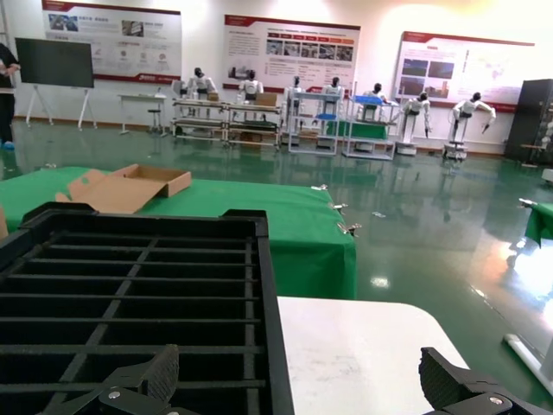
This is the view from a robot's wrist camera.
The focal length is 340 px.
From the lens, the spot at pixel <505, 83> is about 6.20 meters away.
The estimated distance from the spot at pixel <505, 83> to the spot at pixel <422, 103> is 1.84 meters.
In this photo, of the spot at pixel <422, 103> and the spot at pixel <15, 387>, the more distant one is the spot at pixel <422, 103>.
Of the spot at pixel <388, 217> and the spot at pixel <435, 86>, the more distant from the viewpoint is the spot at pixel <435, 86>.
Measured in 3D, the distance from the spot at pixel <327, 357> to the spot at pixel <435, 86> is 6.95 meters.
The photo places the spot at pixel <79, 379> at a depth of 0.26 meters.
